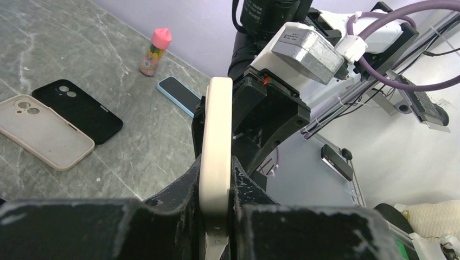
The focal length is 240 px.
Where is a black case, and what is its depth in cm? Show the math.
Position in the image: (76, 111)
Edges: (46, 84), (113, 135)
Size in the image = sqrt((113 - 46)^2 + (135 - 84)^2) = 84 px
True size: about 15.7 cm
Depth = focal length * true size / size in the image = 240 * 15.7 / 84 = 44.9 cm
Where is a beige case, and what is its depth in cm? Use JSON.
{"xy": [43, 132], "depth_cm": 38.8}
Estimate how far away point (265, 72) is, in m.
0.210
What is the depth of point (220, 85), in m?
0.117
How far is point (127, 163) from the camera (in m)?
0.444
